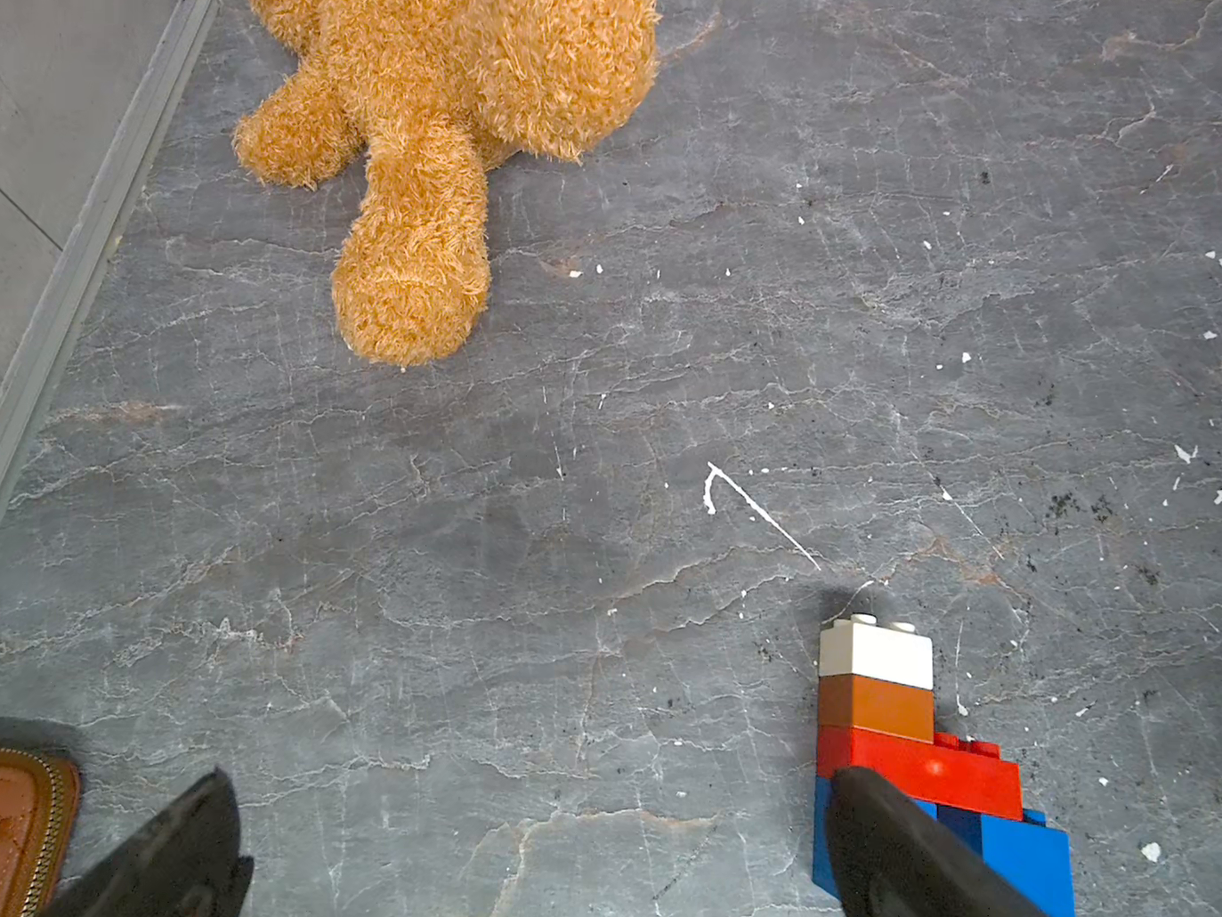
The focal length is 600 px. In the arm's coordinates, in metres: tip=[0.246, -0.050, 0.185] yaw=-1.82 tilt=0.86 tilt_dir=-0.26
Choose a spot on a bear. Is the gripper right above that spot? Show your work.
Bear: at (455, 105)
Going straight down, the gripper lands at: (537, 770)
Error right in the image ≈ -0.039 m
Error up in the image ≈ 0.278 m
Image right, in the arm's axes = (cos(yaw), sin(yaw)) = (cos(-1.82), sin(-1.82)) = (-0.247, -0.969)
Image up, in the arm's axes = (-sin(yaw), cos(yaw)) = (0.969, -0.247)
Move = error right * image right + error up * image up = -0.039 * (-0.247, -0.969) + 0.278 * (0.969, -0.247) = (0.279, -0.031) m
Goal = tip + move = (0.246, -0.050) + (0.279, -0.031) = (0.525, -0.081) m
Distance to move = sqrt(0.279^2 + (-0.031)^2) = 0.281 m
Lined up (within 0.02 m)? 0.281 >= 0.02, so no
